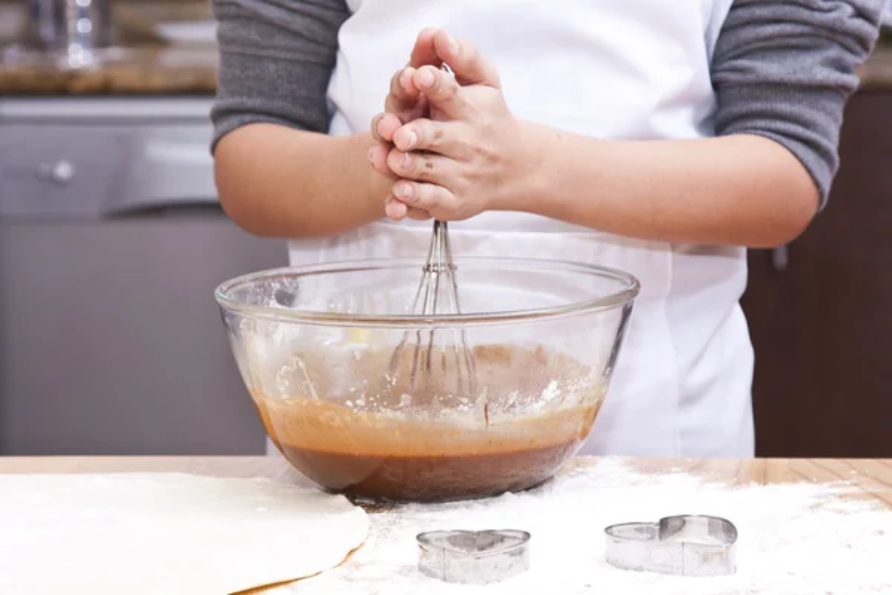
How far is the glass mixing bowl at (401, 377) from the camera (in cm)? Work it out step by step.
Edges: (220, 313), (638, 292)
Physical size parallel to the image plane ≈ 25.7 cm
Size in the image = √((638 - 220)² + (313 - 292)²) = 419 px
Focal length ≈ 2330 px
Depth = focal length × physical size / size in the image = 2330 × 25.7 / 419 = 142.9 cm
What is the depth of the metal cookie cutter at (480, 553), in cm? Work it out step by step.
Edges: (418, 556), (529, 556)
Physical size parallel to the image plane ≈ 6.2 cm
Size in the image = 529 - 418 = 111 px
Depth = focal length × physical size / size in the image = 2330 × 6.2 / 111 = 130.1 cm
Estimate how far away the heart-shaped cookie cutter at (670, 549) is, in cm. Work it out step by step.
Edges: (605, 545), (736, 545)
Physical size parallel to the image plane ≈ 7.3 cm
Size in the image = 736 - 605 = 131 px
Depth = focal length × physical size / size in the image = 2330 × 7.3 / 131 = 129.8 cm
